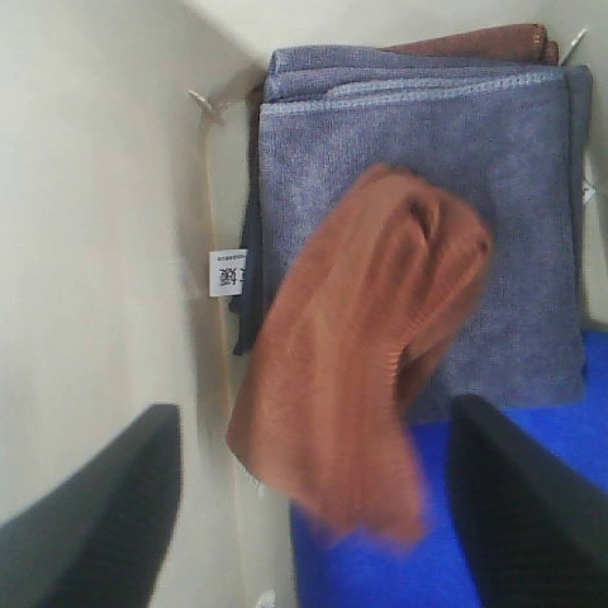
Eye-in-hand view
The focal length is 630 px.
Report the folded grey-blue towel at [511, 166]'s offset above or below the gripper's aim line in the end effector's frame.
Up: 0.6 inches
In this picture, how far from the camera is the folded grey-blue towel at [511, 166]?
12.0 inches
can u tell if the folded grey-blue towel at [511, 166] is left or right of gripper
Right
Tell me how far the end effector's fingertips are from the blue cloth at [561, 508].
2.0 inches
